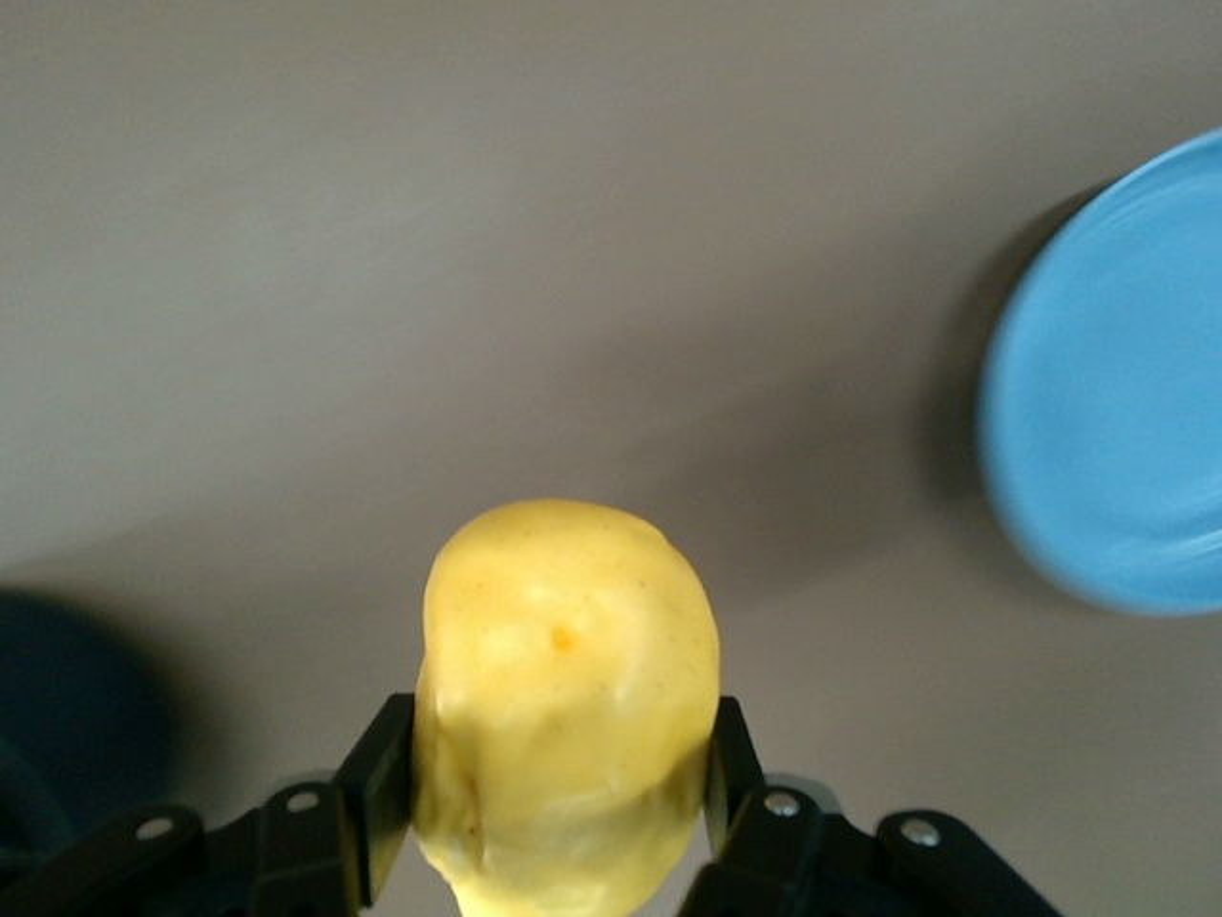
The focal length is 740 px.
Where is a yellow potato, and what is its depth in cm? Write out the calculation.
Location: (566, 692)
Endpoints: (418, 703), (713, 718)
Size in the image = sqrt((713 - 418)**2 + (718 - 703)**2) = 295 px
True size ~ 5.7 cm
Distance = focal length * true size / size in the image = 740 * 5.7 / 295 = 14.3 cm
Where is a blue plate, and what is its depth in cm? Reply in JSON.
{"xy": [1100, 381], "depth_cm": 31.4}
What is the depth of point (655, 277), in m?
0.309
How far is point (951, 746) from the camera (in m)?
0.367
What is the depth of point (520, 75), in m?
0.289
